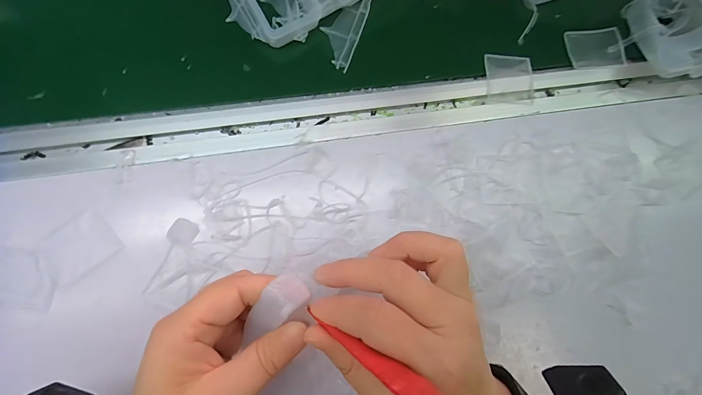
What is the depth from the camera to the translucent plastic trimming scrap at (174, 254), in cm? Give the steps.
Edge pixels: (180, 218), (149, 292)
Physical size across the view ≈ 6.3 cm
Size in the image = √((180 - 149)² + (292 - 218)²) = 80 px
Focal length ≈ 330 px
Depth = focal length × physical size / size in the image = 330 × 6.3 / 80 = 26.0 cm
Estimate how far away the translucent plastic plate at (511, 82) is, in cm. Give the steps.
Edge pixels: (508, 55), (508, 102)
Physical size across the view ≈ 4.4 cm
Size in the image = 102 - 55 = 47 px
Depth = focal length × physical size / size in the image = 330 × 4.4 / 47 = 30.9 cm
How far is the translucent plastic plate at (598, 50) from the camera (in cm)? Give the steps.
Edge pixels: (567, 51), (623, 46)
Physical size across the view ≈ 5.5 cm
Size in the image = √((623 - 567)² + (51 - 46)²) = 56 px
Depth = focal length × physical size / size in the image = 330 × 5.5 / 56 = 32.4 cm
